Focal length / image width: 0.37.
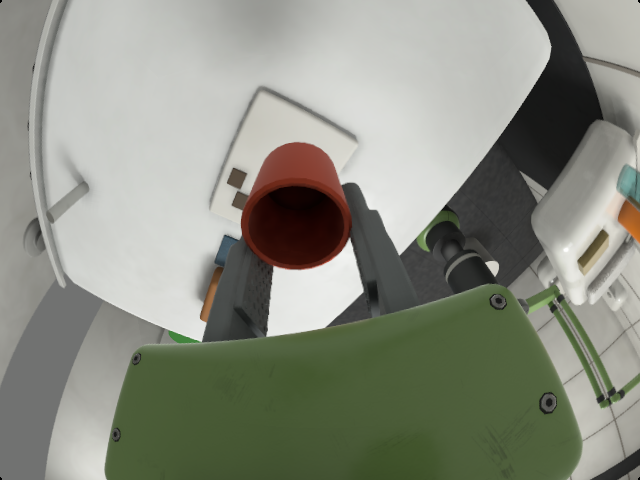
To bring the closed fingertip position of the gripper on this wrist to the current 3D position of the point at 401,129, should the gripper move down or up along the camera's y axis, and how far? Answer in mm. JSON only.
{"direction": "up", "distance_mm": 100}

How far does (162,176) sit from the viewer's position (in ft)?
0.82

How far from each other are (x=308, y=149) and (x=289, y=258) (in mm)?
53

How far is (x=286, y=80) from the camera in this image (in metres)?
0.20

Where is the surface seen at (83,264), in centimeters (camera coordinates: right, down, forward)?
(-49.7, 5.1, 32.7)

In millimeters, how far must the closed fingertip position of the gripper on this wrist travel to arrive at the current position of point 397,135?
166

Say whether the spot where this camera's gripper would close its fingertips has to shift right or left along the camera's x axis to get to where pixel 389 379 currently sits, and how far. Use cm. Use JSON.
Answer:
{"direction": "right", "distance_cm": 2.1}

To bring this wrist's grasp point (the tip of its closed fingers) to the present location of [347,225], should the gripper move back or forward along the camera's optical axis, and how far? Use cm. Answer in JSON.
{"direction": "back", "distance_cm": 5.2}

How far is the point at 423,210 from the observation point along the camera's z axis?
0.31 meters

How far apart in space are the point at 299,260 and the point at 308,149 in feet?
0.17

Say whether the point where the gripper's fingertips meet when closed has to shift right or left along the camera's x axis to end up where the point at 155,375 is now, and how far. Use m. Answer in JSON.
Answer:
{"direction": "left", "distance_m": 0.034}

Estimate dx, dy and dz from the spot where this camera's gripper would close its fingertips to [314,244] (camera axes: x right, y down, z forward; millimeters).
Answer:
(6, 25, -30)

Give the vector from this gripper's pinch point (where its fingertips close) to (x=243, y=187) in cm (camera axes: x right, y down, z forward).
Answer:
(-7.9, -3.7, 11.6)

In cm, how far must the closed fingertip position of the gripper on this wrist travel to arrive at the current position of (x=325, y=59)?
16.1

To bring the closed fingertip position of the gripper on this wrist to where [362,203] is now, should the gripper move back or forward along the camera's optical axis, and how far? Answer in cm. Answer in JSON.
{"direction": "back", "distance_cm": 3.8}

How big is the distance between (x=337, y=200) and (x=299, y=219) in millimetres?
52

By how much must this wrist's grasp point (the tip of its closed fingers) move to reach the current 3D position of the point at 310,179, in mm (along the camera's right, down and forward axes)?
(5, 3, -63)

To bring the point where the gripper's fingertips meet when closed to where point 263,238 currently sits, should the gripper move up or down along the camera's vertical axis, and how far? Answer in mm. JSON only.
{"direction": "down", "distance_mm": 23}

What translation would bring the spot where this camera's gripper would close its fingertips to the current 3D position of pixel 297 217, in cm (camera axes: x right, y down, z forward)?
(-0.4, 1.1, -0.9)

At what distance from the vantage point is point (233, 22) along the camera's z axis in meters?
0.15
